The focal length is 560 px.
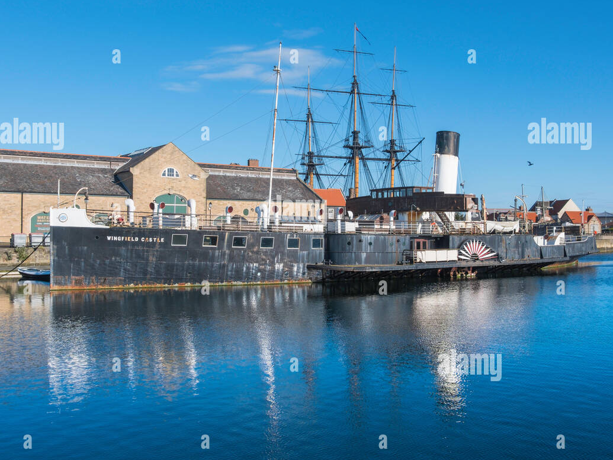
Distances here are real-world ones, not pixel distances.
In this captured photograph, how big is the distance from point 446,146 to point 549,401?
49.2 meters

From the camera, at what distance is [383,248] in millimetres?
51388

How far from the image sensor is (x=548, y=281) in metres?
55.1

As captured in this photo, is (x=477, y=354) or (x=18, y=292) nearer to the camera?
(x=477, y=354)

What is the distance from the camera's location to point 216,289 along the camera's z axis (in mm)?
43324

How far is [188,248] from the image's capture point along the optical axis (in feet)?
143

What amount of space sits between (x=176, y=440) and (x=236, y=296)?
25271mm

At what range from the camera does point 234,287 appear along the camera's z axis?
4457 centimetres

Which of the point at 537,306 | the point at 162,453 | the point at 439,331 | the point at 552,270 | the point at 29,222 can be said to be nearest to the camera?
the point at 162,453

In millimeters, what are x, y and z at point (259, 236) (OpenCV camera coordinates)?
(-3992, 579, 46705)

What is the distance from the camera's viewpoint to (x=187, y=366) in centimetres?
2154

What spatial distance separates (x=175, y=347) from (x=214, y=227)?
72.5ft

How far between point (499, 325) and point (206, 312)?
16.7 meters

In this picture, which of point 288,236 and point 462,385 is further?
point 288,236

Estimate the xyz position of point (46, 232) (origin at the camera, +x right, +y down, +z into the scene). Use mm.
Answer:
(-26195, 271, 55468)

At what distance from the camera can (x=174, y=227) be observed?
43.4 metres

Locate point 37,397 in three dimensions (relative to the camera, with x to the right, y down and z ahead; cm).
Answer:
(-865, 537, 1758)

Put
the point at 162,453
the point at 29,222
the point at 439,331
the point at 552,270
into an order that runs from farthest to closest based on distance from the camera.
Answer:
the point at 552,270 → the point at 29,222 → the point at 439,331 → the point at 162,453

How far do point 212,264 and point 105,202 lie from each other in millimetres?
20975

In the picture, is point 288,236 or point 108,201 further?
point 108,201

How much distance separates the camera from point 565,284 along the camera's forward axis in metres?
51.5

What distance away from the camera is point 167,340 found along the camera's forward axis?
25527 mm

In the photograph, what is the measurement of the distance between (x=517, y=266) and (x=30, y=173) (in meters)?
53.2
